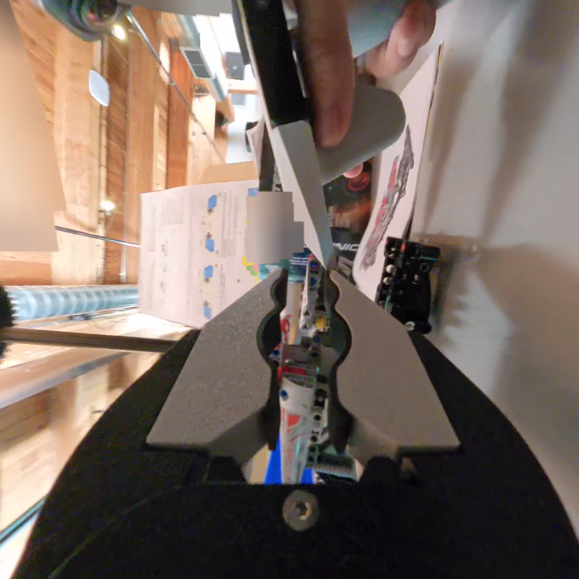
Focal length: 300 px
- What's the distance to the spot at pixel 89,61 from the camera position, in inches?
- 129 in
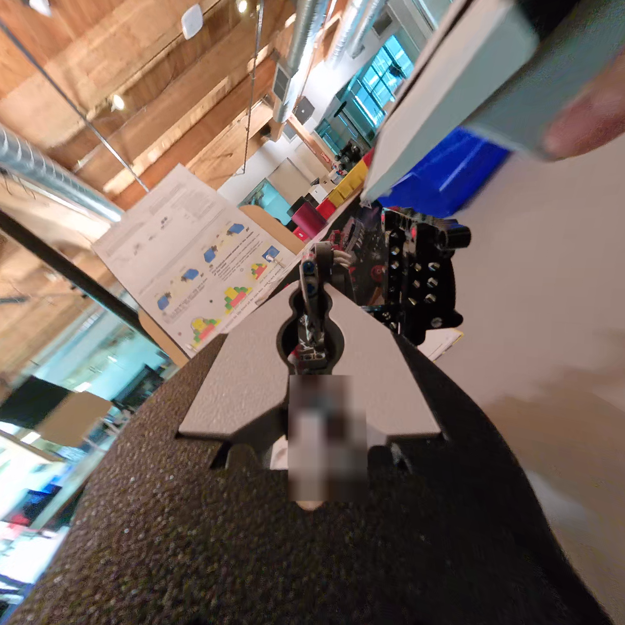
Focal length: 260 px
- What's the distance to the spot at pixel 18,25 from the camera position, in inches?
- 81 in
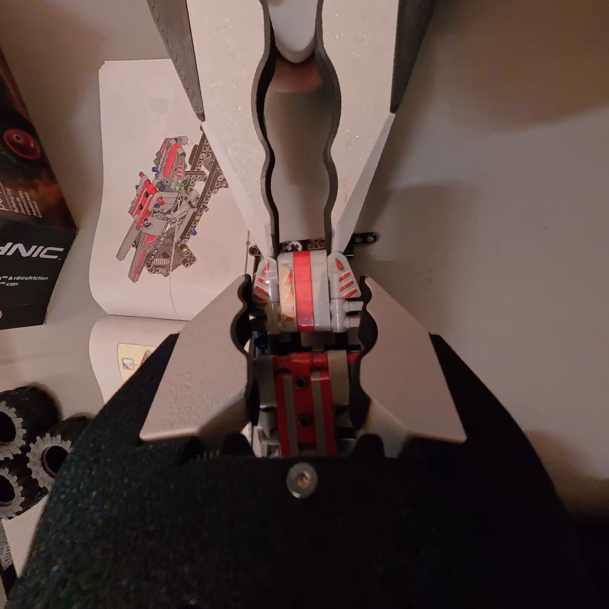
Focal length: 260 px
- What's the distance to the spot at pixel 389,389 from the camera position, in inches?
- 3 in
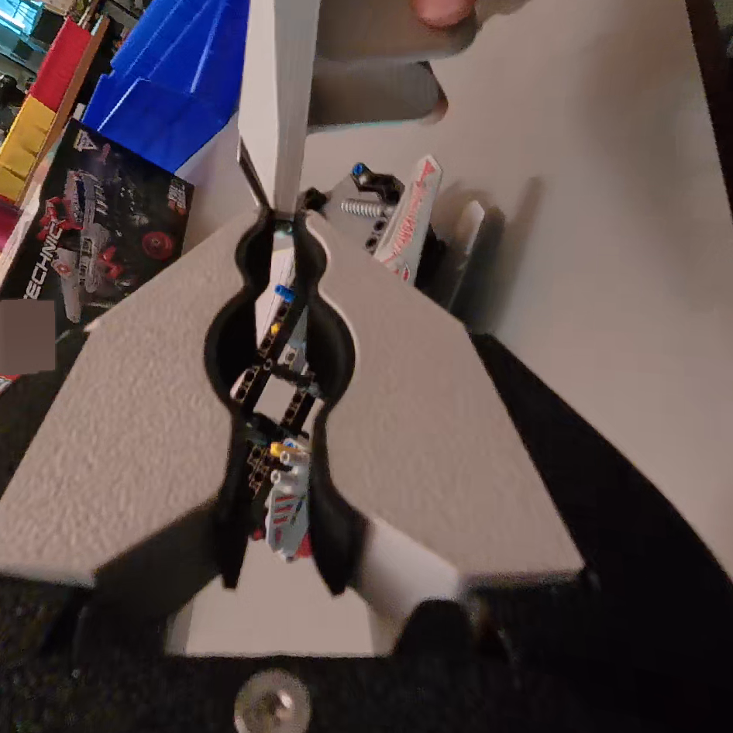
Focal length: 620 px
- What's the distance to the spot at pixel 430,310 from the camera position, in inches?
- 4 in
